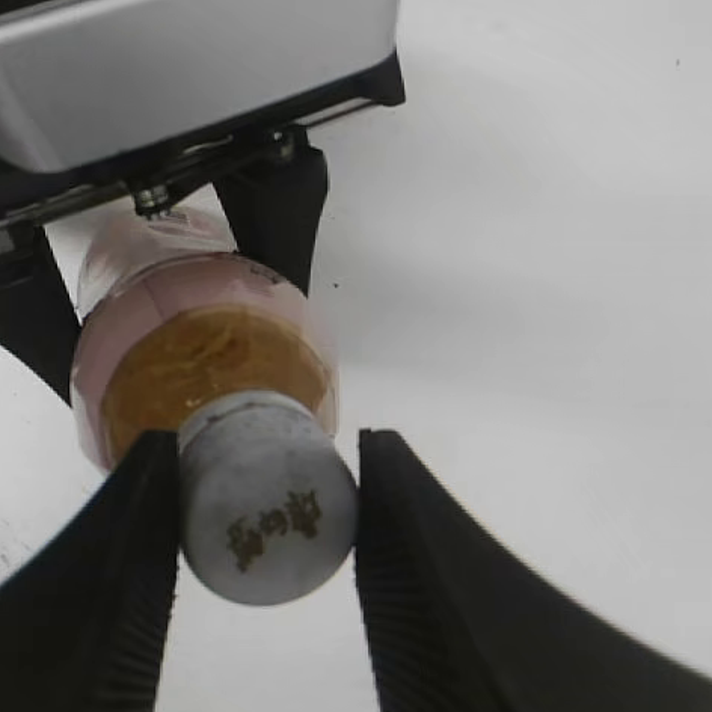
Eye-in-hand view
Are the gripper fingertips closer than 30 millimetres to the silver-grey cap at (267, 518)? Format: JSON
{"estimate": true}

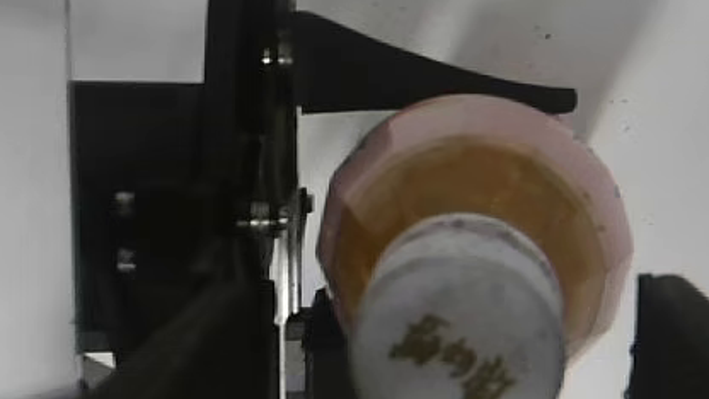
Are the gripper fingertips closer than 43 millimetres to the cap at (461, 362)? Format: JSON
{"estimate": true}

